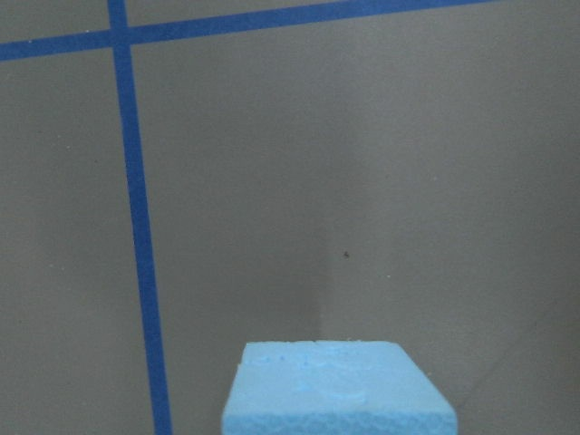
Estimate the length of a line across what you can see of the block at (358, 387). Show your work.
Actual size ≈ 6.0 cm
Edges: (231, 387), (435, 387)
Size in the image = 435 − 231 = 204 px
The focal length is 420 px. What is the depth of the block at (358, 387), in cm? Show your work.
Distance = focal length × actual size / size in the image = 420 × 6.0 / 204 = 12.4 cm
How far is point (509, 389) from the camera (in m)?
0.232
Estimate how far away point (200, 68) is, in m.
0.236
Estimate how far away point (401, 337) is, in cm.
23.3
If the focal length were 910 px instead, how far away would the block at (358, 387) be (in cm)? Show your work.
Distance = focal length × actual size / size in the image = 910 × 6.0 / 204 = 26.8 cm
